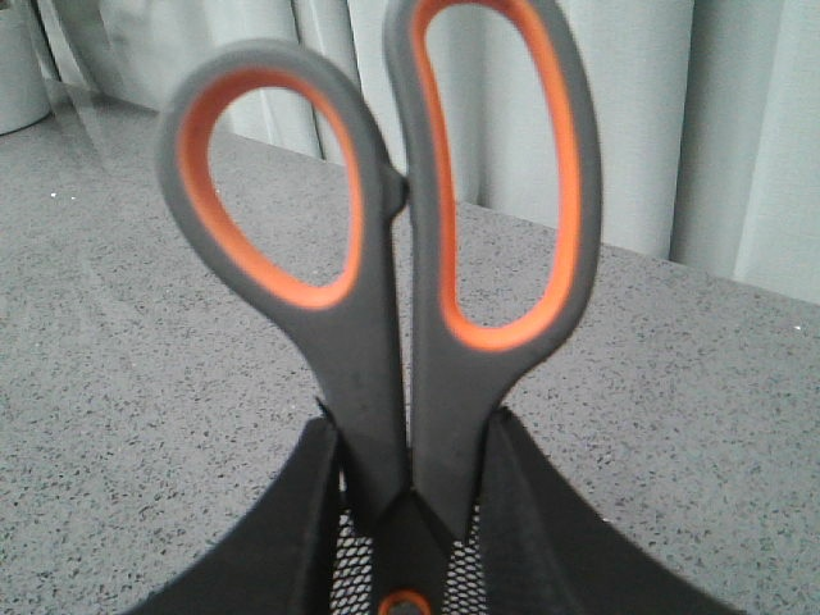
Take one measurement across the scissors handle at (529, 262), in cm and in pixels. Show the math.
Real size ≈ 3.4 cm
Edge pixels: (413, 270), (596, 258)
Size in pixels = √((596 - 413)² + (270 - 258)²) = 183 px
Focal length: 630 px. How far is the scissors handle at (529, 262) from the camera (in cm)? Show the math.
Depth = focal length · real size / size in pixels = 630 · 3.4 / 183 = 11.7 cm
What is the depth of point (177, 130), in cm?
10.8
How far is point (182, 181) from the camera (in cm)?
10.7
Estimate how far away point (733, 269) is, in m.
0.403
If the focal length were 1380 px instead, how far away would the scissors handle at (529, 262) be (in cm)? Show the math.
Depth = focal length · real size / size in pixels = 1380 · 3.4 / 183 = 25.6 cm
